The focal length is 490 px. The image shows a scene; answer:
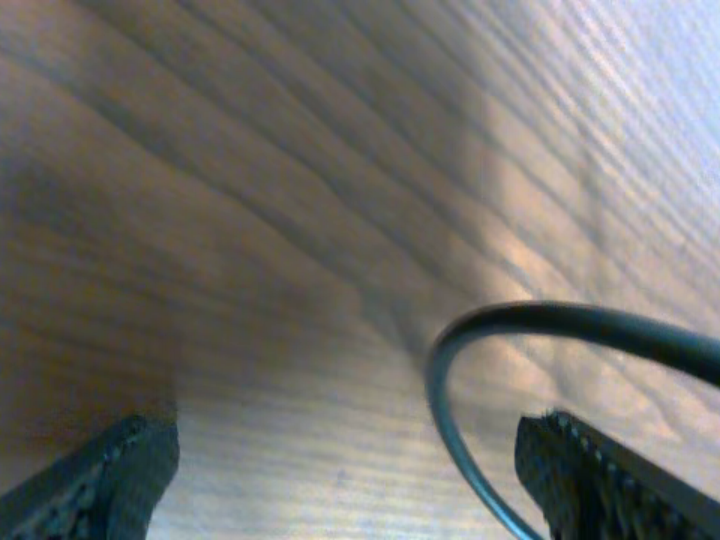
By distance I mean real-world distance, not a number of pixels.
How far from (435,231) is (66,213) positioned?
8.6 centimetres

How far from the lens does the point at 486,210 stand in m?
0.141

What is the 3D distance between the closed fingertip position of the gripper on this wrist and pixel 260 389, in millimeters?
24

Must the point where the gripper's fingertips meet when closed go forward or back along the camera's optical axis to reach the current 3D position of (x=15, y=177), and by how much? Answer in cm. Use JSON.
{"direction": "back", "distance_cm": 1.7}

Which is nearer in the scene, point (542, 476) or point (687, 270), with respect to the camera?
point (542, 476)

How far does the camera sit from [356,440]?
12.6cm

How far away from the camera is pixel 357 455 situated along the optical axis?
0.128m

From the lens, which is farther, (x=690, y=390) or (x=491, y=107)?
(x=690, y=390)

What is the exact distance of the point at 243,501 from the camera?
0.363ft

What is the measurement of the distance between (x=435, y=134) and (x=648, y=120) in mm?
104

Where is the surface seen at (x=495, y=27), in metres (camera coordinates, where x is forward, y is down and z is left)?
(0.133, -0.066, -0.037)

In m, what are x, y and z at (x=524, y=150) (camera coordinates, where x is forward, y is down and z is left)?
(0.146, -0.035, -0.049)

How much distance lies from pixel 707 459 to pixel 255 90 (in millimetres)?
289

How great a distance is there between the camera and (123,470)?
81mm

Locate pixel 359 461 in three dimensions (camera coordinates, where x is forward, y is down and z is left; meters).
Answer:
(0.128, 0.050, 0.000)

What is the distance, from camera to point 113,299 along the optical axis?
8.9 cm

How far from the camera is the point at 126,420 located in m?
0.086

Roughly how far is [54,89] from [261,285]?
5.2 cm

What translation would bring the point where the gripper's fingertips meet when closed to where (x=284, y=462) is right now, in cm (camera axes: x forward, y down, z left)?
(2.0, 1.2, 1.3)

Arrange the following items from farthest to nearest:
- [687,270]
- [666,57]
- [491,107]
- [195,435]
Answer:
[687,270]
[666,57]
[491,107]
[195,435]

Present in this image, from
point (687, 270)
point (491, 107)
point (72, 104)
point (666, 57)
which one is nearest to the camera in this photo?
point (72, 104)

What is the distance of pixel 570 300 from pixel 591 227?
0.026 m

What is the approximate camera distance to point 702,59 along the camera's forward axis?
19.6 cm

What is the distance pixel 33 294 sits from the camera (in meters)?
0.082

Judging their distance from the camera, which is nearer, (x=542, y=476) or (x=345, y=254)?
(x=542, y=476)

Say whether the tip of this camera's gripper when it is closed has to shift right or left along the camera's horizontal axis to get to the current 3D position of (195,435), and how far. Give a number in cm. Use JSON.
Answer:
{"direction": "left", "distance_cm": 3.0}

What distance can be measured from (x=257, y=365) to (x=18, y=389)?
0.045m
